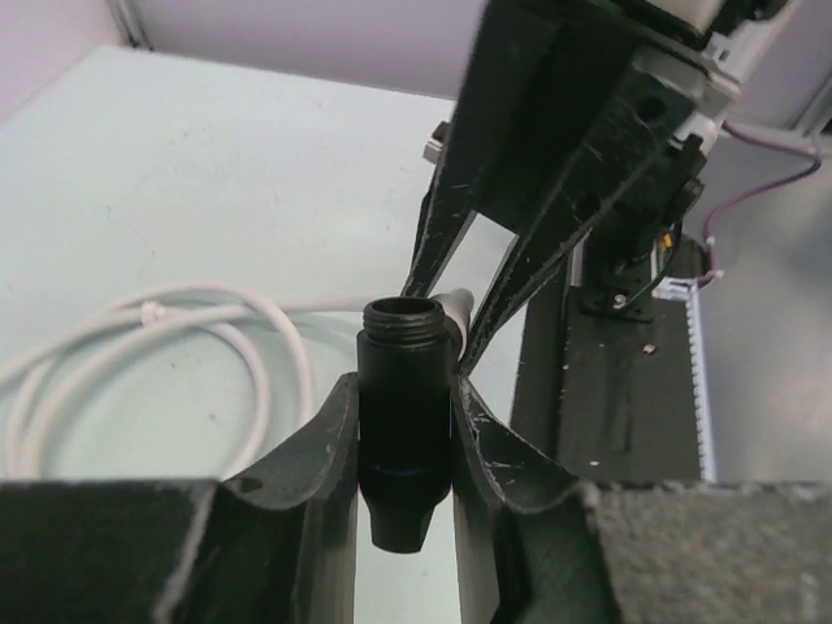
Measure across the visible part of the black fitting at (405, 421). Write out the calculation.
Actual size ~ 6.5 cm
Edges: (405, 298), (405, 551)
Size in the image = 551 - 298 = 253 px
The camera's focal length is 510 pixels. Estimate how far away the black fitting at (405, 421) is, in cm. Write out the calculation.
Depth = focal length * actual size / size in the image = 510 * 6.5 / 253 = 13.1 cm
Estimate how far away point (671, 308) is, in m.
0.509
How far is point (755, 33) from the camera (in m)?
0.375
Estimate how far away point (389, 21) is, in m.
0.718
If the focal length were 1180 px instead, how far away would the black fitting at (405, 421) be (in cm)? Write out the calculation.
Depth = focal length * actual size / size in the image = 1180 * 6.5 / 253 = 30.3 cm
